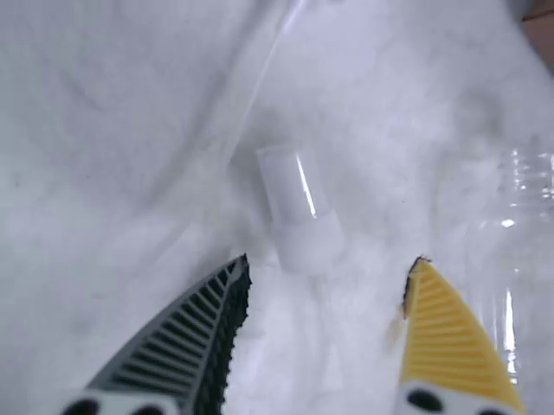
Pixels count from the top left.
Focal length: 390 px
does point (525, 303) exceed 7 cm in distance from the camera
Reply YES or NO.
YES
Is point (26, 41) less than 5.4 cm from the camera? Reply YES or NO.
NO
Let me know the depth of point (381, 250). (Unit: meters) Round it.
0.15 m
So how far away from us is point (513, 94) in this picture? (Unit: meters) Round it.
0.14 m
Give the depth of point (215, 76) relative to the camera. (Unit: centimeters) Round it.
13 cm
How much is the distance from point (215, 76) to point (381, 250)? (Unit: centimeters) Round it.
9 cm
